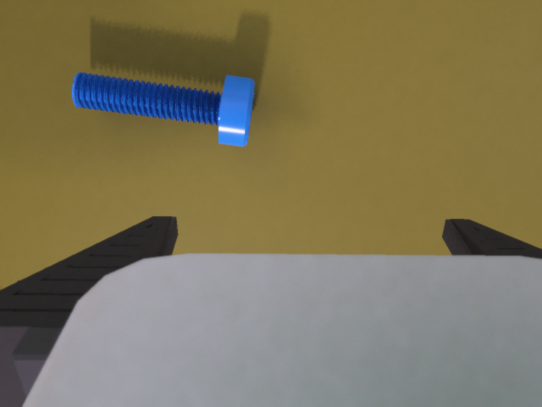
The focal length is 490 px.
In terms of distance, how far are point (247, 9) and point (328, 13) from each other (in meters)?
0.022

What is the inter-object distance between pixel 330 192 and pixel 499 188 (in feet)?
0.178

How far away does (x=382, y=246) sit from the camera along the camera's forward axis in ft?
0.552

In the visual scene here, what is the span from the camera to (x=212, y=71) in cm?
14.1

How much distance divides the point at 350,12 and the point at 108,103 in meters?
0.070

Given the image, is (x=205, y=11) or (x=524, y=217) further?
(x=524, y=217)

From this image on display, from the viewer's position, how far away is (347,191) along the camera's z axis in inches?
6.23

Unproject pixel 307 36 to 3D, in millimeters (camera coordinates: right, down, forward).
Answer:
(10, -47, 136)

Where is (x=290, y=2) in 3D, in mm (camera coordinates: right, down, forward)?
(5, -54, 132)

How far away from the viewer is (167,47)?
138 mm

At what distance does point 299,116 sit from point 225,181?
0.032 meters

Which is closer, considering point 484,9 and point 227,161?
point 484,9

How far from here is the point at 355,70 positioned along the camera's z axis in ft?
0.459

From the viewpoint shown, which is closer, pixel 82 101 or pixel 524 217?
pixel 82 101

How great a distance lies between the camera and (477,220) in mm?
163

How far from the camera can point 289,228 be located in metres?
0.165

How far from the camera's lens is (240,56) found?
0.454ft
